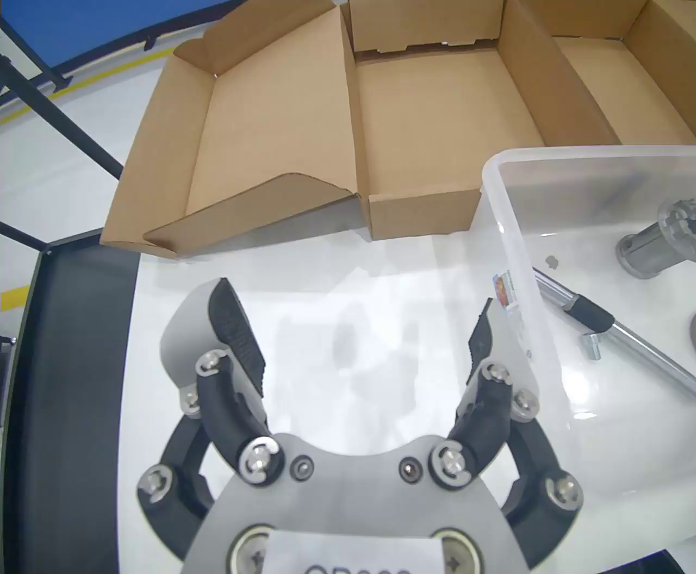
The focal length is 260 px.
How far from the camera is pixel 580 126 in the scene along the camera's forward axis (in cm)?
21.5

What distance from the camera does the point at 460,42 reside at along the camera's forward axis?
326 mm

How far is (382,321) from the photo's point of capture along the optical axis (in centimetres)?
23.2

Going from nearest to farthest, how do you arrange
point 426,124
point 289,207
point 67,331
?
point 289,207 → point 426,124 → point 67,331

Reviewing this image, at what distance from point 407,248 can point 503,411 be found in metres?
0.191

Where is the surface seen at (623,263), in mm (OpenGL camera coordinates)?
(260, 24, -223)

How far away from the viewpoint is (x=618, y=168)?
174 mm

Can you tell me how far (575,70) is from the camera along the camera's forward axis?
1.017 feet

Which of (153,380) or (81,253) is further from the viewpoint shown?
(81,253)

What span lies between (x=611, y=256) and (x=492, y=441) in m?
0.278

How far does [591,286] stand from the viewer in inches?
8.78

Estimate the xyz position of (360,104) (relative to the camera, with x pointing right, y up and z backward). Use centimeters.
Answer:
(2.2, 23.4, -32.0)

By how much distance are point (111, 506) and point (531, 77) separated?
0.735 m

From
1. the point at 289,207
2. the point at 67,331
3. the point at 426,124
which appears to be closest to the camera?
the point at 289,207

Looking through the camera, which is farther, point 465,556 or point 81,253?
point 81,253

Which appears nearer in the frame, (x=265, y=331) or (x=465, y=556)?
(x=465, y=556)

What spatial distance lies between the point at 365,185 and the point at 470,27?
0.975 feet

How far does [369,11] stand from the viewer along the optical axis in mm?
300

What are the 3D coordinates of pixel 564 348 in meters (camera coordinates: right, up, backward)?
(0.185, -0.049, -0.209)

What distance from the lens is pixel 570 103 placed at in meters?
0.222

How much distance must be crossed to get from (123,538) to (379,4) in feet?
2.057

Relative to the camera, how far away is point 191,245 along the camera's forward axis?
25.6 cm

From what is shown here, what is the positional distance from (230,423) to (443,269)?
0.707ft
